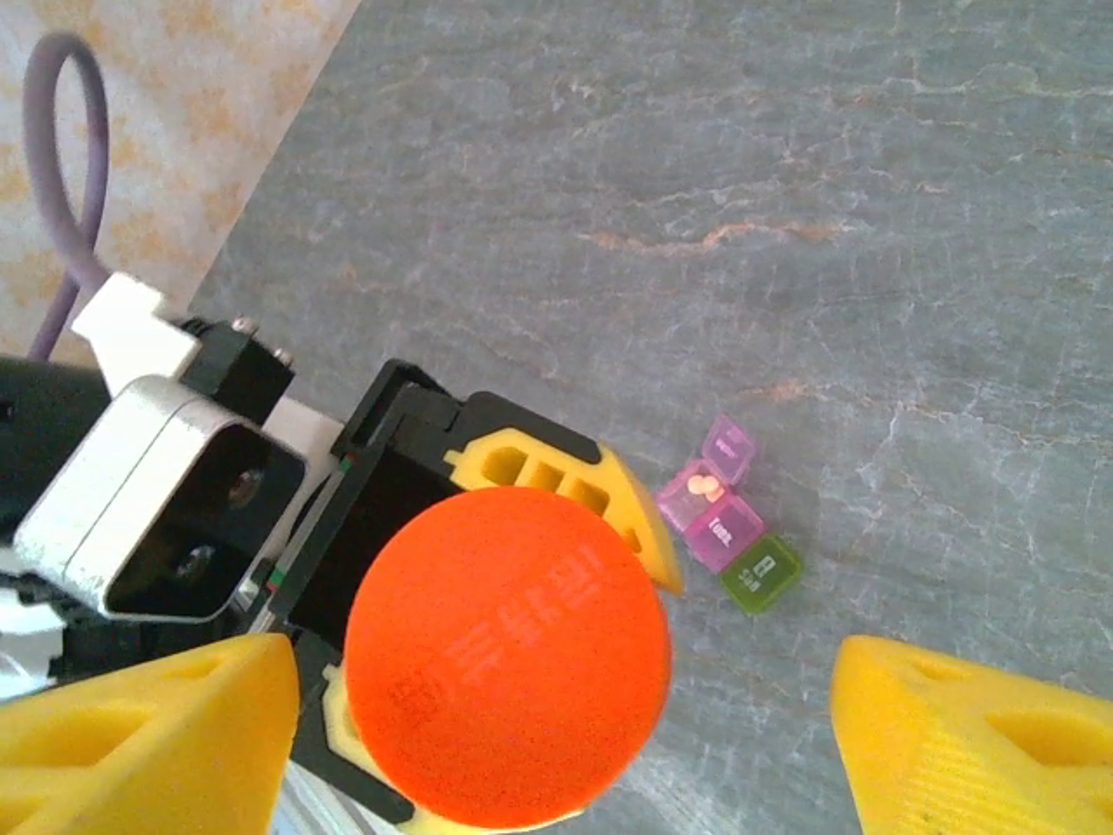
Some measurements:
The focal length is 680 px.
Could you estimate how far the grey stone-patterned table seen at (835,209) is from the camera?
Looks like 409mm.

Could you estimate how far the orange-red round cap is from the camera?
Looks like 102mm.

Could you estimate how far the containers is from the camera?
Looks like 379mm.

Set the gripper width for the orange-red round cap: how wide is it?
Roughly 49mm.

